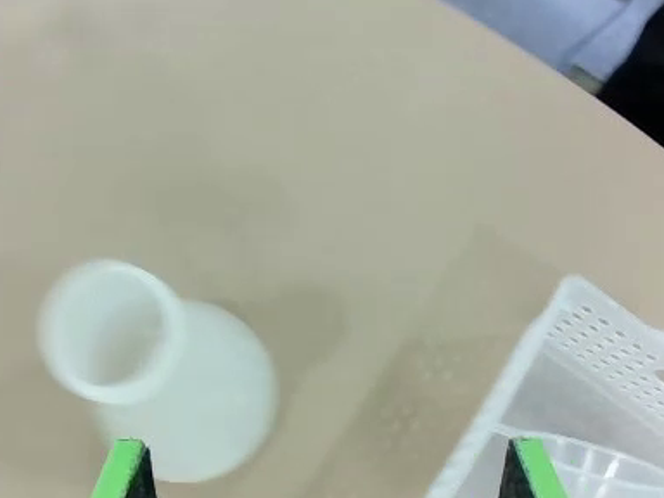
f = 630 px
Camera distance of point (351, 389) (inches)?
14.4 in or so.
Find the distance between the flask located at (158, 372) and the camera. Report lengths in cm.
Maybe 19.9 cm.
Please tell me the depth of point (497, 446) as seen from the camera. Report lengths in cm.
The depth is 35.9 cm.
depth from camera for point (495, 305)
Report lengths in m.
Depth: 0.388 m.
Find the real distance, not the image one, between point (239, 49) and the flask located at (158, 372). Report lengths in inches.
They're about 11.7 in apart.
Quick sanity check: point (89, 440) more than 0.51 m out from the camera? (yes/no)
No.
